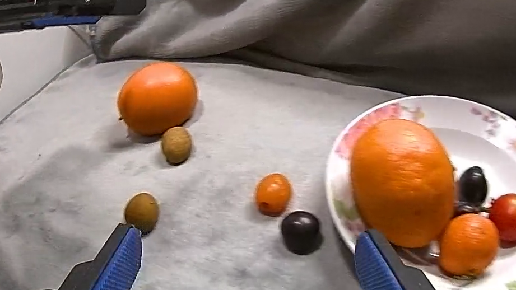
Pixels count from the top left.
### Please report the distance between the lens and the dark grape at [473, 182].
Close to 19.0 cm.

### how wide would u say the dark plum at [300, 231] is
Just about 2.4 cm.

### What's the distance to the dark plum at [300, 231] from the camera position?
Looks like 19.7 cm.

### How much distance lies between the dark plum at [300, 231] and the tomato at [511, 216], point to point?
I get 13.4 cm.

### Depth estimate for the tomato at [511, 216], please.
15.9 cm.

